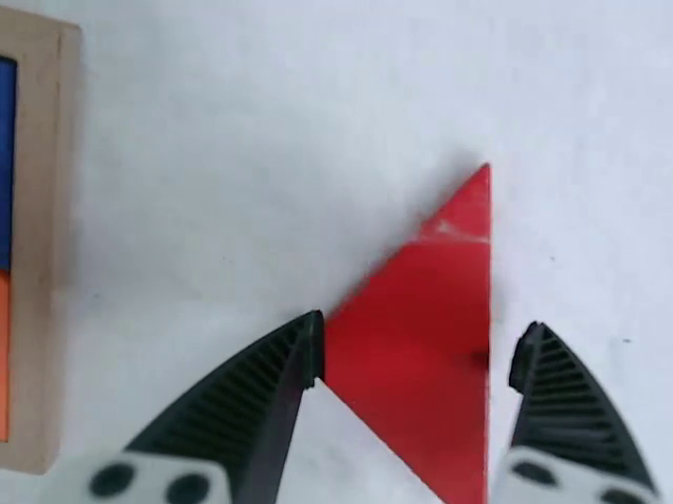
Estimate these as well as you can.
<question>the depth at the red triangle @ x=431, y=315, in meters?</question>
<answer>roughly 0.120 m</answer>
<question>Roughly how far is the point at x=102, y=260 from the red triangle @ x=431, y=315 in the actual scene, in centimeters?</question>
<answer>roughly 8.3 cm</answer>
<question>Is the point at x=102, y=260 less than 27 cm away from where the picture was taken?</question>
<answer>yes</answer>
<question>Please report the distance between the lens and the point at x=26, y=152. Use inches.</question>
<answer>roughly 4.2 in</answer>
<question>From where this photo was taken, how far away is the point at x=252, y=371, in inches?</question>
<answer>roughly 3.9 in</answer>
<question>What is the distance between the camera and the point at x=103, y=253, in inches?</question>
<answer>roughly 4.6 in</answer>
